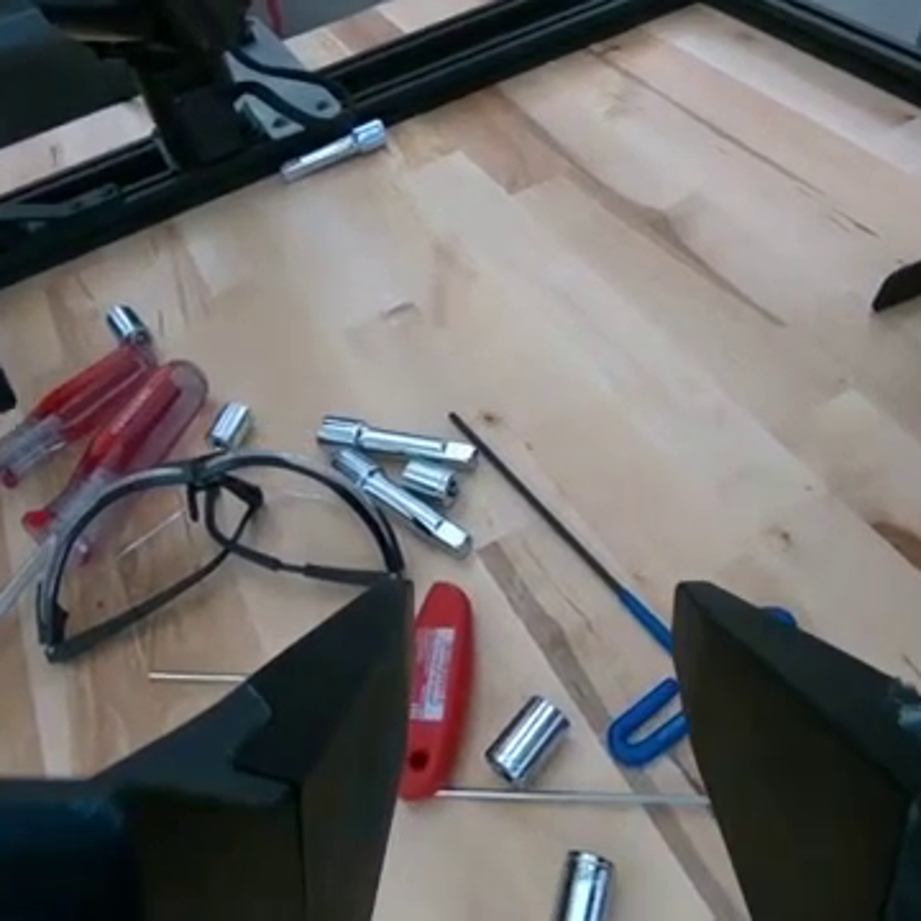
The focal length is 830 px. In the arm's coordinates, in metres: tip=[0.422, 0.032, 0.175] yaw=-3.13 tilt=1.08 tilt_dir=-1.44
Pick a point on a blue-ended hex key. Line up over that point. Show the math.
Blue-ended hex key: at (635, 717)
Spot straight below the gripper: (641, 914)
Gap right in the picture ≈ 0.006 m
Gap up in the picture ≈ 0.058 m
Picture right, in the arm's axes = (cos(yaw), sin(yaw)) = (cos(-3.13), sin(-3.13)) = (-1.000, -0.012)
Picture up, in the arm's axes = (-sin(yaw), cos(yaw)) = (0.012, -1.000)
Move = gap right × picture right + gap up × picture up = 0.006 × (-1.000, -0.012) + 0.058 × (0.012, -1.000) = (-0.005, -0.058) m
Target = tip + move = (0.422, 0.032) + (-0.005, -0.058) = (0.417, -0.026) m
Distance to move = √((-0.005)² + (-0.058)²) = 0.058 m
Lined up before the move (within 0.02 m)? 0.058 ≥ 0.02, so no
